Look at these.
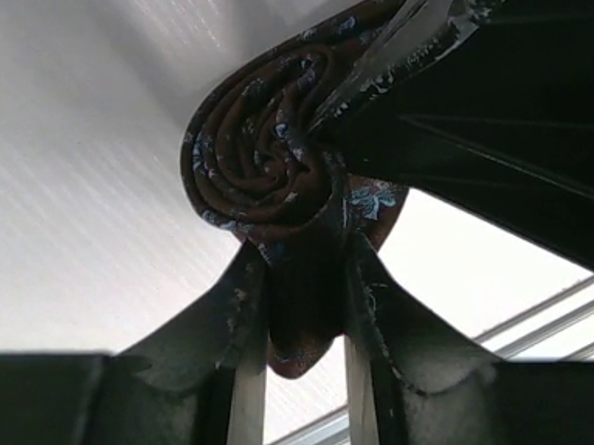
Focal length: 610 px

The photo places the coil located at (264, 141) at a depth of 13.8 centimeters.
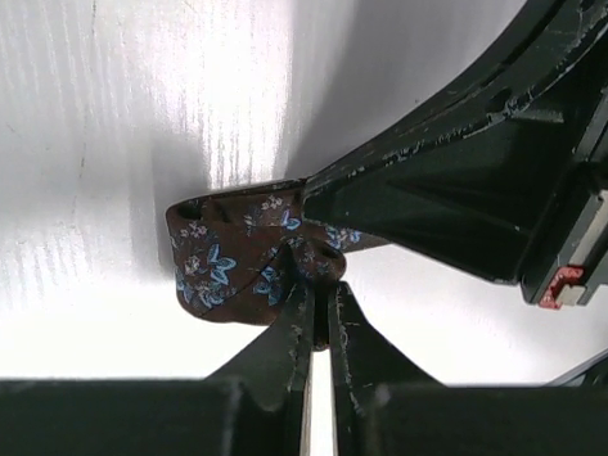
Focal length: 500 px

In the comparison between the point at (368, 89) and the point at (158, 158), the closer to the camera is the point at (158, 158).
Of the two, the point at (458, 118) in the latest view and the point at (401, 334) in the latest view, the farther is the point at (401, 334) in the latest view.
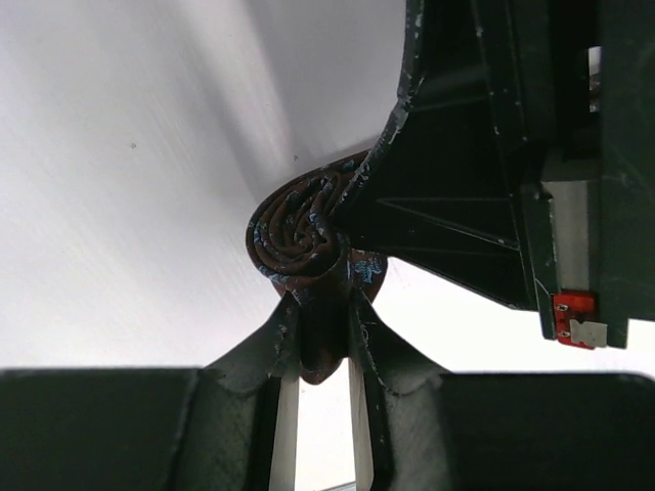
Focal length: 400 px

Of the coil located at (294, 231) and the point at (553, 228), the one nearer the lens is the point at (553, 228).
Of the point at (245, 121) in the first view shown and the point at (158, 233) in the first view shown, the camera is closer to the point at (245, 121) in the first view shown.
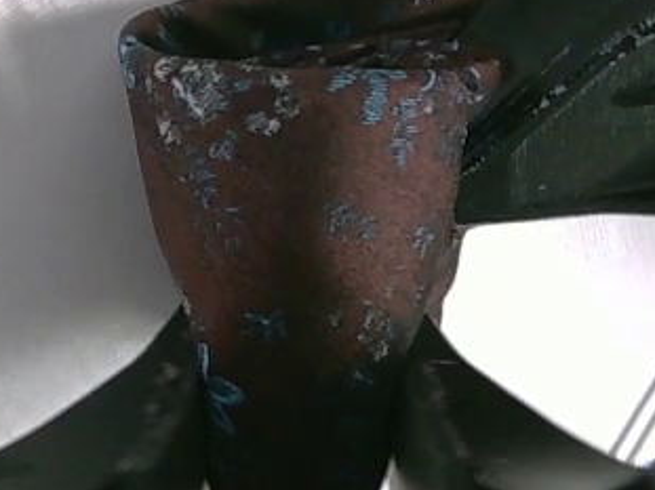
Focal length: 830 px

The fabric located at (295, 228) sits 9.8 centimeters from the camera.
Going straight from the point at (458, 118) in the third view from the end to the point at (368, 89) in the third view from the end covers 4.6 centimeters.
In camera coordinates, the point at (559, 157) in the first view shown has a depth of 10.1 centimeters.
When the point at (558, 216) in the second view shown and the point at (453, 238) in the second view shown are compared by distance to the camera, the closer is the point at (558, 216) in the second view shown.
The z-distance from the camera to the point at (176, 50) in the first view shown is 14.6 centimeters.
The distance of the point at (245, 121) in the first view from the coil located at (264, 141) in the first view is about 0.9 centimeters.
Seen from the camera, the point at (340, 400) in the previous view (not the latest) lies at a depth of 23.8 centimeters.
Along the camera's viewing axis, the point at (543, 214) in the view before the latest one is 7.7 centimeters out.
